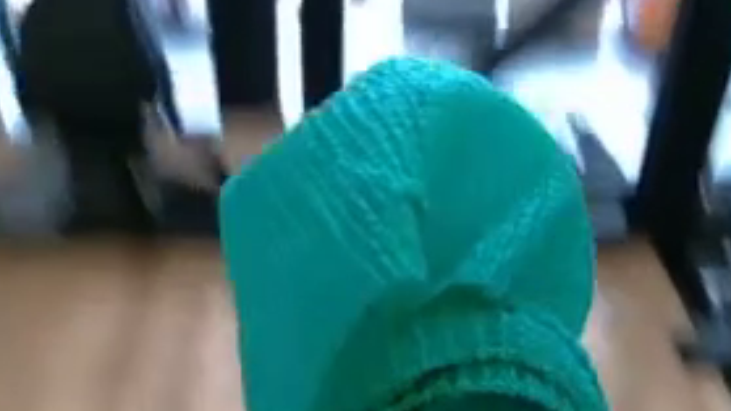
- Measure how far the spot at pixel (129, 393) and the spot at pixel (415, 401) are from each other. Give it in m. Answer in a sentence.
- The Euclidean distance from the spot at pixel (129, 393) to the spot at pixel (415, 401) measures 0.383 m.
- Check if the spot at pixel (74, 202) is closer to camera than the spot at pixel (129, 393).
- no
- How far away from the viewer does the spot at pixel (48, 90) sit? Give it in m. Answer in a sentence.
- Measured from the camera, the spot at pixel (48, 90) is 0.501 m away.
